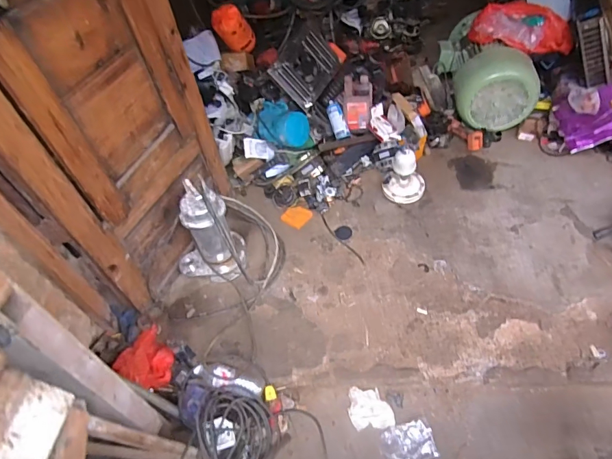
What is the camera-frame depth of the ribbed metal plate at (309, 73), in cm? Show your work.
Edge pixels: (328, 42), (281, 90)
True size parallel to the image plane: about 28.5 cm
Size in the image = sqrt((328 - 281)^2 + (90 - 42)^2) = 67 px
Focal length: about 400 px
Distance = focal length * true size / size in the image = 400 * 28.5 / 67 = 170.1 cm
